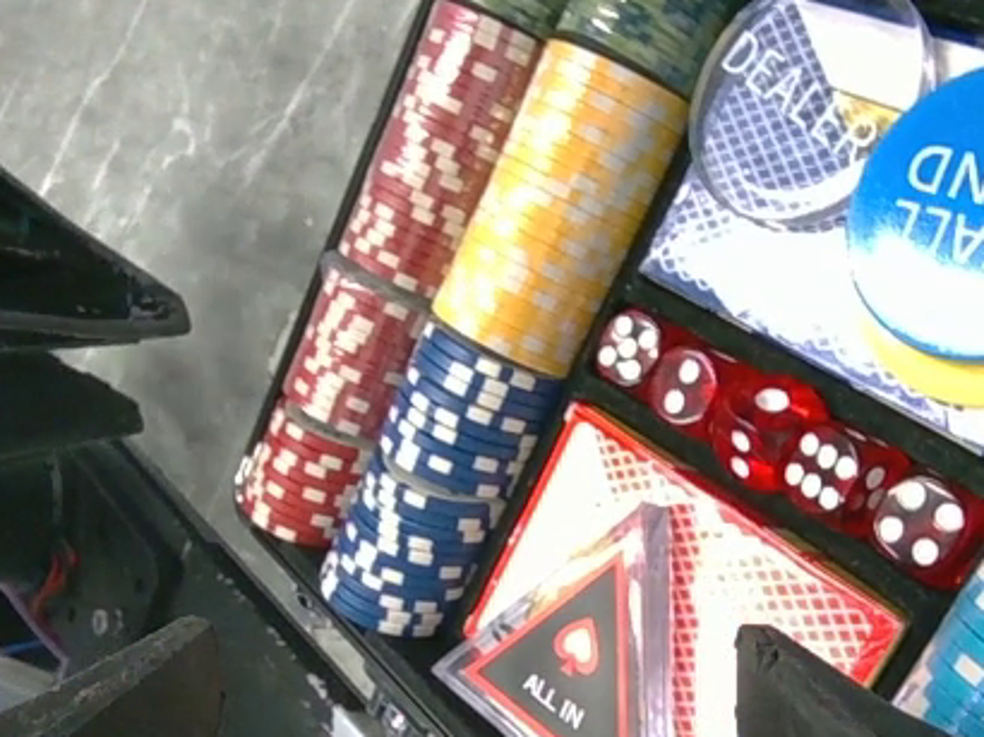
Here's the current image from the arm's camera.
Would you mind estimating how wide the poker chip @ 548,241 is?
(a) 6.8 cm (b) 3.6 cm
b
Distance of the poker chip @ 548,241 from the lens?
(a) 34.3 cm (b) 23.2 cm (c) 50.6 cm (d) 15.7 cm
b
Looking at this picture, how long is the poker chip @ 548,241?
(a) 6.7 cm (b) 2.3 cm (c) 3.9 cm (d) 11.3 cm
a
